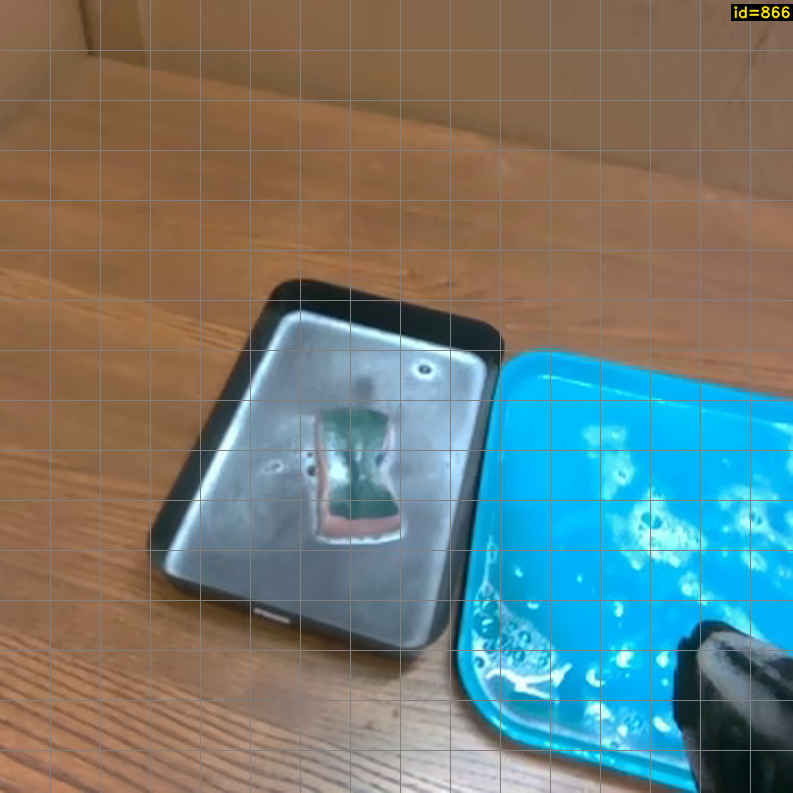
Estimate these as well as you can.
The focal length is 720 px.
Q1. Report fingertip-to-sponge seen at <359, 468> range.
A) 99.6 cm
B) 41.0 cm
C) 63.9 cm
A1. B

